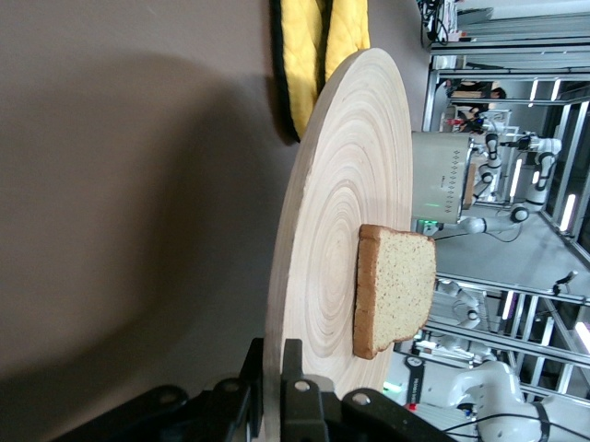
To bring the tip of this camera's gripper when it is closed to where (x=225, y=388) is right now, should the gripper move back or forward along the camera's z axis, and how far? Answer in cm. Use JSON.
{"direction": "back", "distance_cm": 4.8}

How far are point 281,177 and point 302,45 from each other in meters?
0.106

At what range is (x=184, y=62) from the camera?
186 millimetres

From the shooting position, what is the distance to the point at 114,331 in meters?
0.168

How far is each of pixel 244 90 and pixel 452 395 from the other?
3.234 feet

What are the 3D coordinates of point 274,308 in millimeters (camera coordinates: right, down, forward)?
(-9, 30, 131)

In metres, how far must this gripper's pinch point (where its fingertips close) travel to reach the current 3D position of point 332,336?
0.085

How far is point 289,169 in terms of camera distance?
12.74 inches

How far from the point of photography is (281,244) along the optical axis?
134 millimetres

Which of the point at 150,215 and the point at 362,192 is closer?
the point at 150,215

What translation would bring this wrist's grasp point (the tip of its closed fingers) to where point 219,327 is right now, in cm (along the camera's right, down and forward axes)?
(-4.5, 1.0, 8.9)

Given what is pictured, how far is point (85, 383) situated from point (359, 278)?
18.7 centimetres

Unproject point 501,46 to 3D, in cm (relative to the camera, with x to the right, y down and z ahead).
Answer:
(73.9, -64.8, 128.2)

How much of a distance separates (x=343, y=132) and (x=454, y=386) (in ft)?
3.129

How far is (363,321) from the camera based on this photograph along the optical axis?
0.899 feet

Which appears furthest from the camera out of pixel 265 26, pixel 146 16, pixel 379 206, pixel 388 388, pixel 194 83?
pixel 388 388

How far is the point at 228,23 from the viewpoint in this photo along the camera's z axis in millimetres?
217

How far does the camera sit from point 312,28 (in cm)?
28.8

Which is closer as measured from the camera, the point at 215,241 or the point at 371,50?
the point at 371,50

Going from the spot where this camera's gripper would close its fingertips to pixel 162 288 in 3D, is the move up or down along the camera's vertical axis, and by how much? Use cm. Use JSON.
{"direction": "up", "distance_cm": 2.7}

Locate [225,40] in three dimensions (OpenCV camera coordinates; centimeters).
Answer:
(-4.4, -11.3, 21.6)

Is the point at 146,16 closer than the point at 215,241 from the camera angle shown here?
Yes

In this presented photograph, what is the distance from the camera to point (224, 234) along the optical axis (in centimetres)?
24.3

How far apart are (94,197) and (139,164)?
2.8 centimetres

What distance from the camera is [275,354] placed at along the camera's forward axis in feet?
0.427

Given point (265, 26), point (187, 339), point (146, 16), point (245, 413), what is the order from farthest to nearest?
point (265, 26) → point (187, 339) → point (146, 16) → point (245, 413)

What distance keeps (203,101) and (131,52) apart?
2.07 inches
